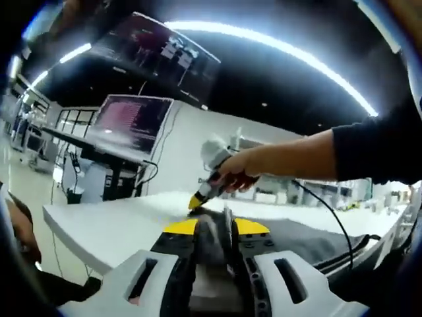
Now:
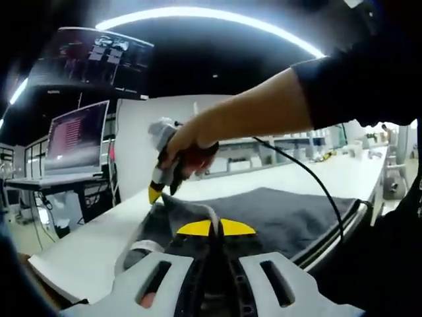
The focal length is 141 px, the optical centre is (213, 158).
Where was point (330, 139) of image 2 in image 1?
[357, 191]
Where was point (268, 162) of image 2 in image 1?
[292, 202]
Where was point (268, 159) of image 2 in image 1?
[293, 198]
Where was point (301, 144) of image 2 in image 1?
[328, 191]
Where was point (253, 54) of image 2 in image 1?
[304, 91]
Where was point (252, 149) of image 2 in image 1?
[281, 185]
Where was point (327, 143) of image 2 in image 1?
[353, 195]
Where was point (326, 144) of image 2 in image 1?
[352, 196]
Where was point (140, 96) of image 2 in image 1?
[201, 106]
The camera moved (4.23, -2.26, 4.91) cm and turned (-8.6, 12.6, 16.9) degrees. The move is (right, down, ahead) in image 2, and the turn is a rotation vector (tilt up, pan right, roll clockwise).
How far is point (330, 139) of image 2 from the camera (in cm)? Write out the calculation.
Same point in image 1: (357, 191)
Lens distortion: too large to triangulate
Depth by eye: about 382.1 cm
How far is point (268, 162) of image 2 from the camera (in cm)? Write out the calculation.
Same point in image 1: (292, 202)
Lens distortion: too large to triangulate
Depth by eye: about 340.5 cm
